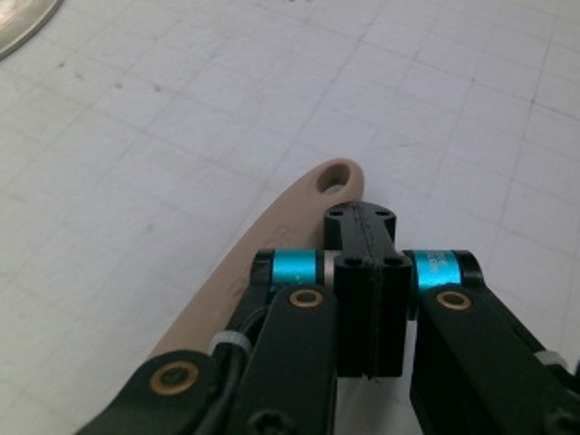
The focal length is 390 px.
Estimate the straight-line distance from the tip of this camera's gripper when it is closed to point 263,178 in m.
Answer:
0.037

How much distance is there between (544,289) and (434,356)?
70 mm

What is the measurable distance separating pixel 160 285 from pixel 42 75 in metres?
0.099

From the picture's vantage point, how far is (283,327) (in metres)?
0.062

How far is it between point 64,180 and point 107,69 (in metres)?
0.050

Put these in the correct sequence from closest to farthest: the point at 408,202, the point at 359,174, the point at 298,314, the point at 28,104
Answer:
the point at 298,314, the point at 359,174, the point at 408,202, the point at 28,104

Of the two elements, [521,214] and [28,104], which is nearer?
[521,214]

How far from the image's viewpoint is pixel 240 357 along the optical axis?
6.1cm

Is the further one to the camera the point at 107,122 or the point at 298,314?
the point at 107,122

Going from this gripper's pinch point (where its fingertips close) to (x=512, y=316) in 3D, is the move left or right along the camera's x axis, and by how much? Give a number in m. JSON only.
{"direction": "right", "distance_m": 0.021}

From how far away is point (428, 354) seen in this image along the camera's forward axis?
65 millimetres

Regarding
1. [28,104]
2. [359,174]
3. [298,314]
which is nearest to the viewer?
[298,314]

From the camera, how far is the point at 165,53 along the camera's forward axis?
0.158m

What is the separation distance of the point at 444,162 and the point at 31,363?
5.28 inches

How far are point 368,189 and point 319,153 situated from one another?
0.83 inches

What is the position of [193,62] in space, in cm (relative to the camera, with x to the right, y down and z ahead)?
(-3.7, -6.0, 15.5)

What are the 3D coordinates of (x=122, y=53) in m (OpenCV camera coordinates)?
(-0.065, -0.064, 0.157)

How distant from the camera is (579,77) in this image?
15.1cm

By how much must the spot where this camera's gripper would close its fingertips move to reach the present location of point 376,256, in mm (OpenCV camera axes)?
(-1, 0, -38)

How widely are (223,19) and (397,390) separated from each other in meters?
0.155

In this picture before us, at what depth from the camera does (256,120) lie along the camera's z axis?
141mm

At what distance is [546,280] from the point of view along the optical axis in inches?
4.38

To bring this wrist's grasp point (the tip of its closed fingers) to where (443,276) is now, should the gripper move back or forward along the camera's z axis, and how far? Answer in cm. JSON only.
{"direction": "back", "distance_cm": 3.6}

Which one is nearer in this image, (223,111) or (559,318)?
(559,318)

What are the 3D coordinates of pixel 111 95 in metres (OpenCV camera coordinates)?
(-0.065, -0.045, 0.148)

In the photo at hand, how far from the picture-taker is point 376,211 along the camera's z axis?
9.4 cm

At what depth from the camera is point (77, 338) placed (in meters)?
0.107
